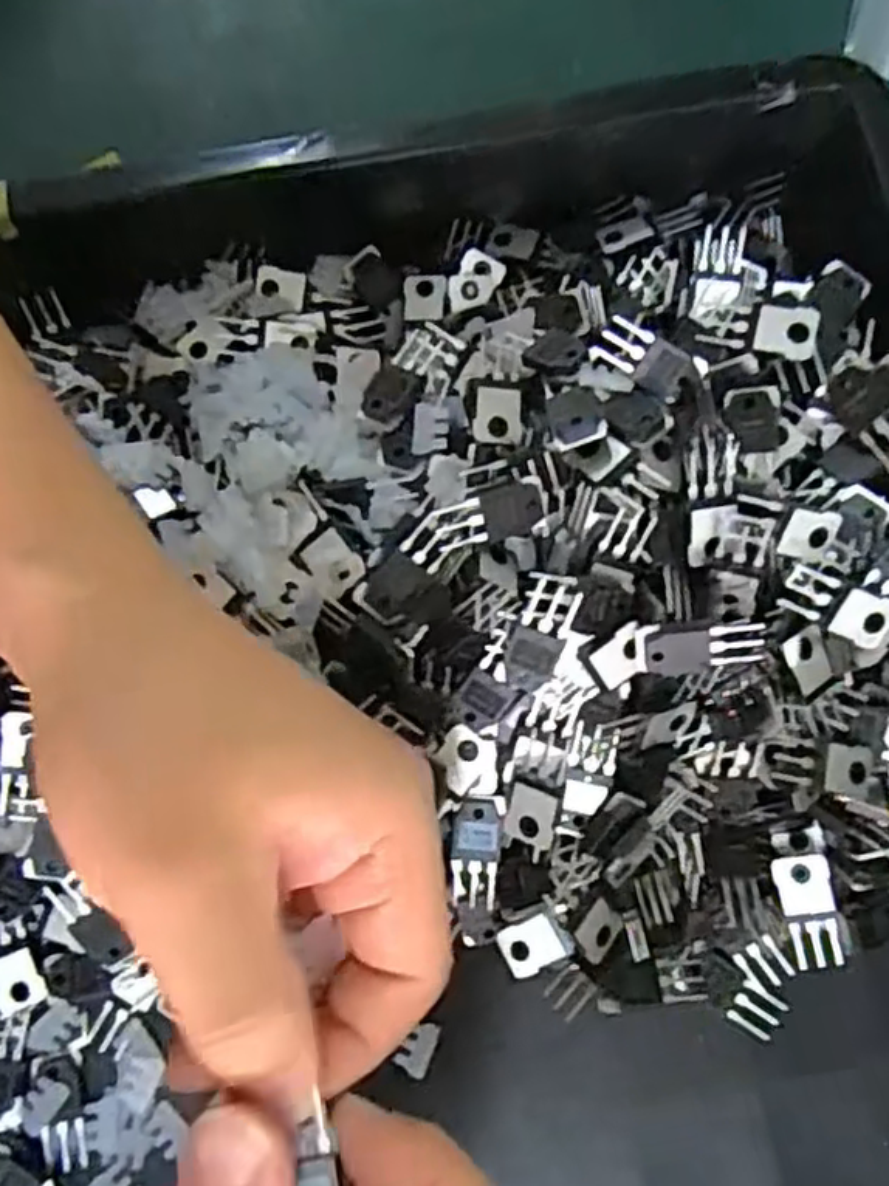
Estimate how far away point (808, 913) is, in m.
0.288
